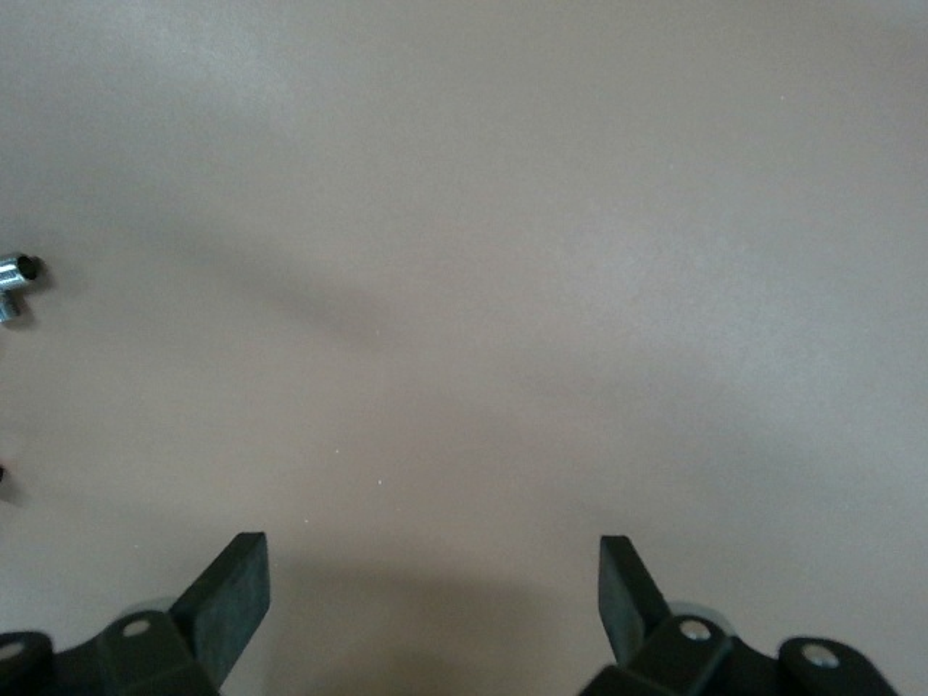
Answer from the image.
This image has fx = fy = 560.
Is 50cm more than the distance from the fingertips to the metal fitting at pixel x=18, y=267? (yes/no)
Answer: yes
